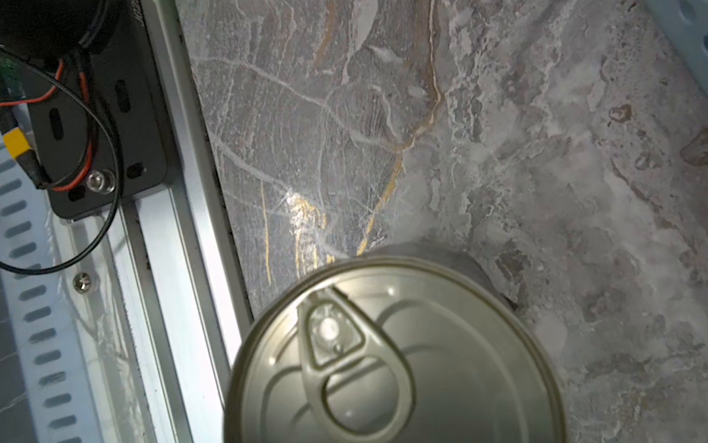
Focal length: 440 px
spatial distance the spot at x=219, y=230 to the metal pull-tab can located at x=397, y=439: 15.5 cm
spatial distance the spot at x=50, y=89 to the spot at x=272, y=128: 11.4 cm
spatial distance the spot at x=134, y=416 to the spot at x=348, y=262: 19.1 cm
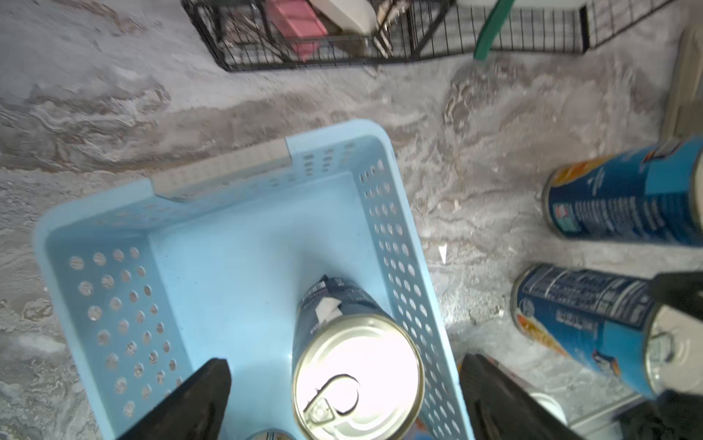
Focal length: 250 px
spatial distance the spot at x=444, y=32 to the spot at x=345, y=24: 11.4 cm
spatial distance the spot at x=591, y=204 to the spot at x=477, y=213: 9.6 cm
spatial distance the spot at x=173, y=111 to the spot at x=275, y=242: 13.9 cm
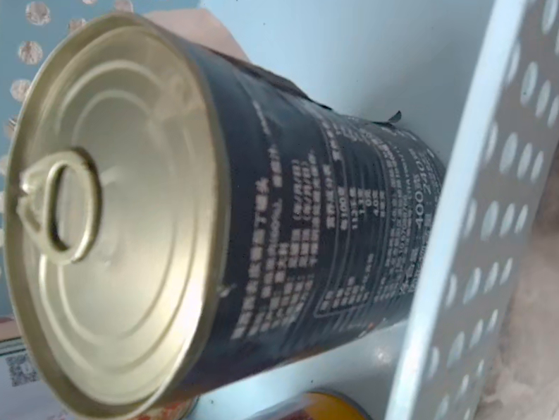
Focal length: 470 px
spatial distance the metal pull-tab can located at x=143, y=212 to the spot at x=139, y=72: 2.4 cm
spatial distance the spot at x=512, y=374 to the spot at x=149, y=318: 12.0 cm
spatial distance the spot at x=432, y=366 to the spot at x=29, y=284: 8.7 cm
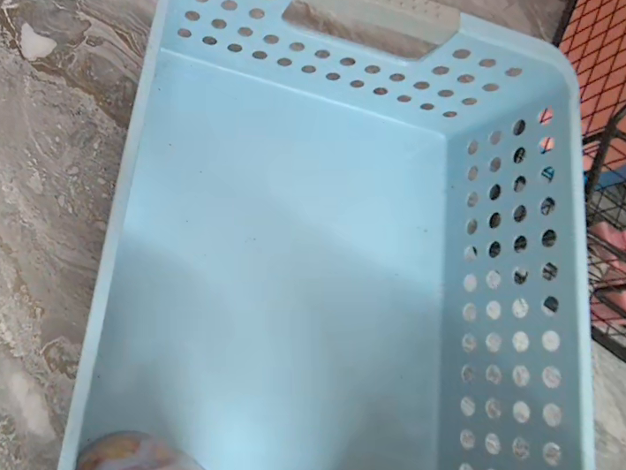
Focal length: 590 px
spatial distance the spot at x=155, y=203 to the spot at x=338, y=276: 10.7 cm
spatial distance the spot at x=610, y=460 to the spot at x=18, y=344: 32.8 cm
spatial distance the spot at x=10, y=8 to the spot at x=348, y=378: 26.3 cm
